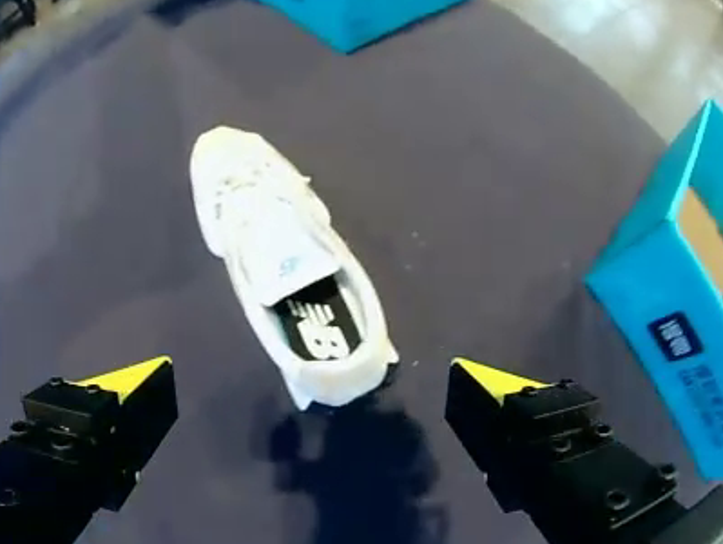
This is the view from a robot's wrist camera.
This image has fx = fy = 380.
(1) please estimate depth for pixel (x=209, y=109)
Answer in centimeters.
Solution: 41.2 centimeters
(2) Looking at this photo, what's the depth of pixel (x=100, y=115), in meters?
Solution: 0.408 meters
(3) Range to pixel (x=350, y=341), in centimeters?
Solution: 29.6 centimeters
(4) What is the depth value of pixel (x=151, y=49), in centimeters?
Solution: 45.4 centimeters
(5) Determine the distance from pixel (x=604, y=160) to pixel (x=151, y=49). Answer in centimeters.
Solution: 68.5 centimeters
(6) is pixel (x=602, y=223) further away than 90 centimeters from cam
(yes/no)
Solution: no
